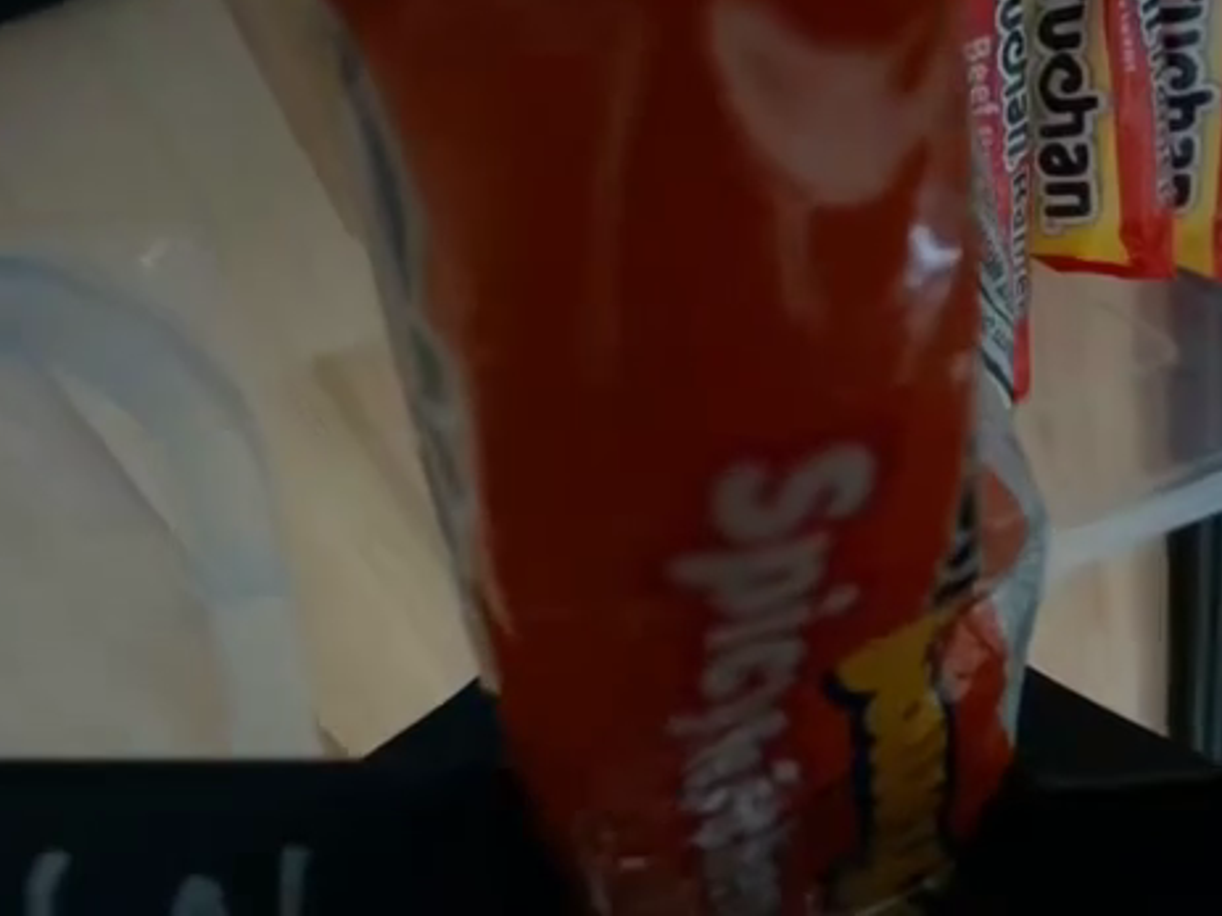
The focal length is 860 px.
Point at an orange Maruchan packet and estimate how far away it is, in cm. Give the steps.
Location: (1096, 172)
Edge pixels: (1034, 122), (1158, 120)
Span in pixels = sqrt((1158 - 1034)**2 + (122 - 120)**2) = 124 px
True span ~ 2.9 cm
Depth = focal length * true span / span in pixels = 860 * 2.9 / 124 = 20.1 cm
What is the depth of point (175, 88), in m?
0.230
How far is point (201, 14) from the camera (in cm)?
22.4
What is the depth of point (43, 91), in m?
0.221
